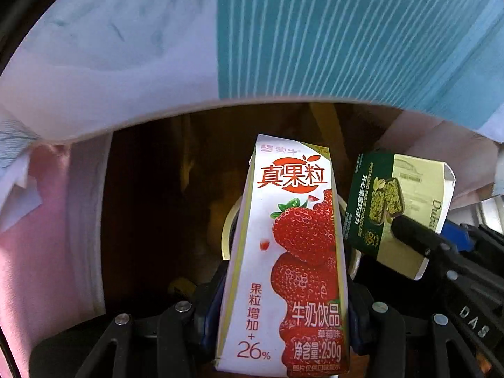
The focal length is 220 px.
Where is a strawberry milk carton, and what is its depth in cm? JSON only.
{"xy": [284, 307], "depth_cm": 7.2}
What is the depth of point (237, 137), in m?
0.668
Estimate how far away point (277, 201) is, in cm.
10.1
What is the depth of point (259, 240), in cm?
8.7
